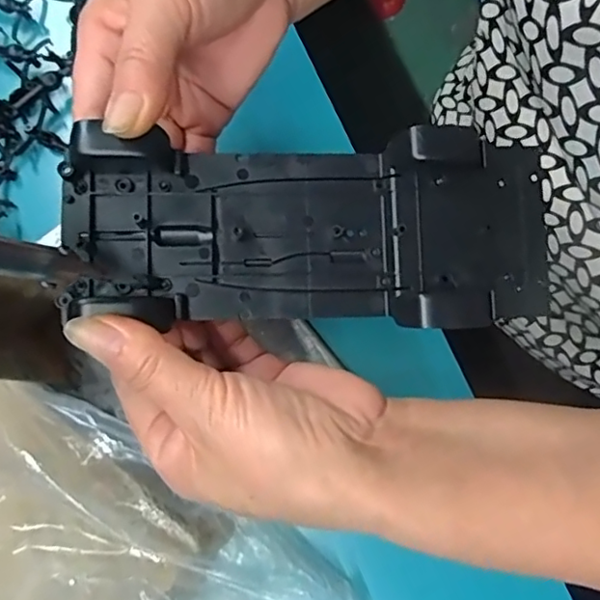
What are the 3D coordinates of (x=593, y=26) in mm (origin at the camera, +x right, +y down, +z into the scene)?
(106, -99, 210)

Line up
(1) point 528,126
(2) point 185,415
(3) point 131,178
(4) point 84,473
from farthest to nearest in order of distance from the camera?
(1) point 528,126
(4) point 84,473
(3) point 131,178
(2) point 185,415

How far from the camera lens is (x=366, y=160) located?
0.798ft

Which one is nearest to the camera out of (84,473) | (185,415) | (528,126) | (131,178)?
(185,415)

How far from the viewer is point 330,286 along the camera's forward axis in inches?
9.33

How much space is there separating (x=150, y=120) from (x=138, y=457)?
0.156 metres

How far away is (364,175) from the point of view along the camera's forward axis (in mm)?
243

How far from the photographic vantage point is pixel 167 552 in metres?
0.265

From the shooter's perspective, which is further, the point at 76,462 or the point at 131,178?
the point at 76,462

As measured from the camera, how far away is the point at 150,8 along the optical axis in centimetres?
21.2

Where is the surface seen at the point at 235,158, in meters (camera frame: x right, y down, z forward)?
(-0.026, -0.058, 0.238)

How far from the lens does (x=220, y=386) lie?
19.8 centimetres

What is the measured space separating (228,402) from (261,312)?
5.0 cm

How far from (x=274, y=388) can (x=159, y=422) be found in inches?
1.90

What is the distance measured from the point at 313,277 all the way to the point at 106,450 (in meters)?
0.131

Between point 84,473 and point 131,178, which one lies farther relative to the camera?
point 84,473

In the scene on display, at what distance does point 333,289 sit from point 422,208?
0.049 meters

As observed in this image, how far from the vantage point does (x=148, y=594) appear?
0.248m

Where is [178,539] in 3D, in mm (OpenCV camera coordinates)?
(-55, 110, 266)

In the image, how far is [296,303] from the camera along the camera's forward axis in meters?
0.235

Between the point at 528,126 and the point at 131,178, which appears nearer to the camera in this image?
the point at 131,178

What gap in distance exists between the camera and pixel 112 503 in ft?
0.887

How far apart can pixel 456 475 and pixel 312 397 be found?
56 millimetres
